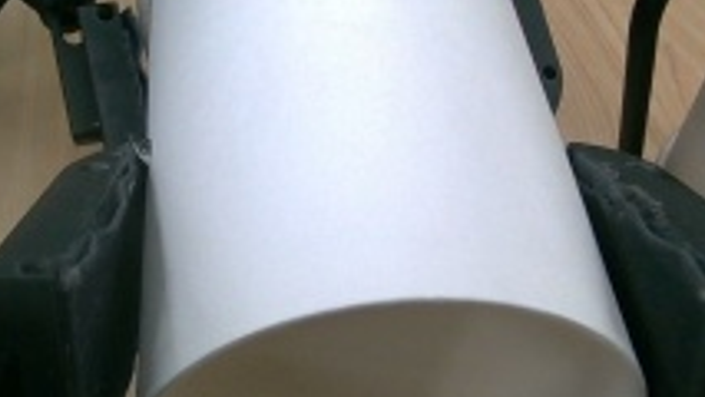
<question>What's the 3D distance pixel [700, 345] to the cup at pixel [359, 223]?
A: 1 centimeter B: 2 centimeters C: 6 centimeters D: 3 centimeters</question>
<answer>D</answer>
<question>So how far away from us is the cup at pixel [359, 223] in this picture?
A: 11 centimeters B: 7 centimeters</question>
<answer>B</answer>
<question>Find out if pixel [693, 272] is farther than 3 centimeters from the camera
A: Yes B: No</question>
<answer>A</answer>
